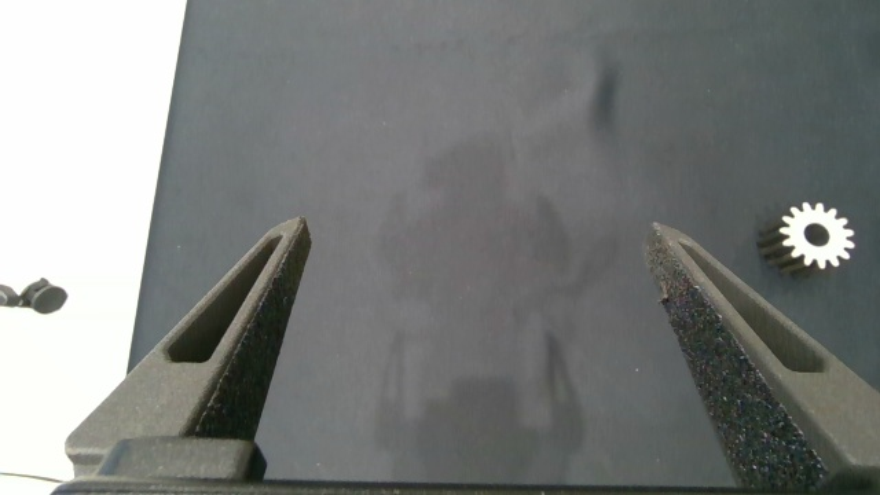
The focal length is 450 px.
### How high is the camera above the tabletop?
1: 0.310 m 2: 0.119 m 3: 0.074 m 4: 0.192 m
1: 0.310 m

